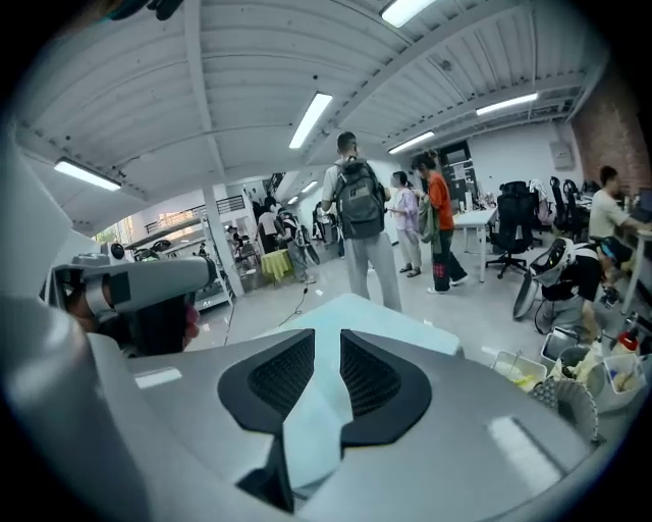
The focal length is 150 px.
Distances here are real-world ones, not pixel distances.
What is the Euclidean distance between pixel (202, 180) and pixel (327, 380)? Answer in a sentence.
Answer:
It comes to 14.0 feet.
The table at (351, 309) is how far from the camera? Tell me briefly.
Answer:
2.4 feet or so.
